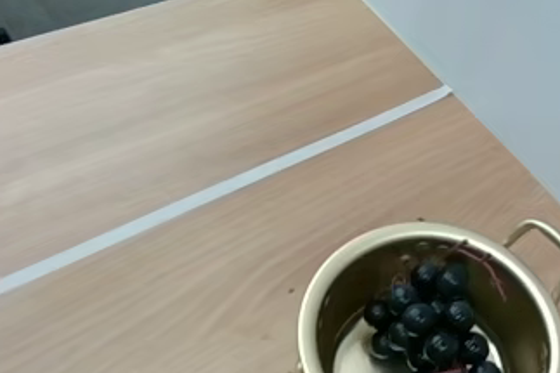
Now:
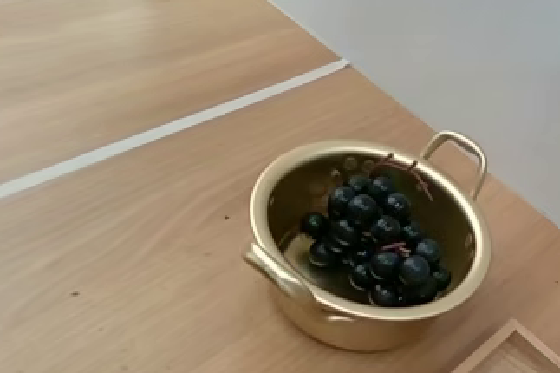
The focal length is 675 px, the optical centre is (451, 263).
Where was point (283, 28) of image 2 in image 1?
[386, 45]
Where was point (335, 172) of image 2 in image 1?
[405, 257]
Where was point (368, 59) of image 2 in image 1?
[470, 89]
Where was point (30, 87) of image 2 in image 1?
[117, 128]
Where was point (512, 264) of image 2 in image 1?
out of view
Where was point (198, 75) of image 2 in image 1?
[286, 109]
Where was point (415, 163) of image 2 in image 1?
[492, 253]
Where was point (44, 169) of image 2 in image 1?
[117, 227]
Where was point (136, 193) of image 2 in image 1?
[203, 258]
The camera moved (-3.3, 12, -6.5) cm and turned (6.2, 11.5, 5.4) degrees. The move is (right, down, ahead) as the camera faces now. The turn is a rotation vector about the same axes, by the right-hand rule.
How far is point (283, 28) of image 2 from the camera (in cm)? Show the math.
In image 1: (386, 45)
Lens distortion: small
Without the rotation = (386, 45) rotated by (-6.2, -11.5, -5.4) degrees = (231, 129)
Shift in y = 129 − 28 = 101 px
Pixels from centre = 129 − 263 = -134 px
Depth = (focal length × move down − pixels from centre × move ahead) ÷ shift = (675 × 12 − (-134) × (-6.5)) ÷ 101 = (8100 − 871) ÷ 101 = 7229 ÷ 101 = 71.6 cm
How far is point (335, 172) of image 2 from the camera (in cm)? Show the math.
In image 1: (405, 257)
Lens distortion: small
Without the rotation = (405, 257) rotated by (-6.2, -11.5, -5.4) degrees = (268, 343)
Shift in y = 343 − 172 = 171 px
Pixels from centre = 343 − 263 = 80 px
Depth = (focal length × move down − pixels from centre × move ahead) ÷ shift = (675 × 12 − 80 × (-6.5)) ÷ 171 = (8100 − (-520)) ÷ 171 = 8620 ÷ 171 = 50.4 cm
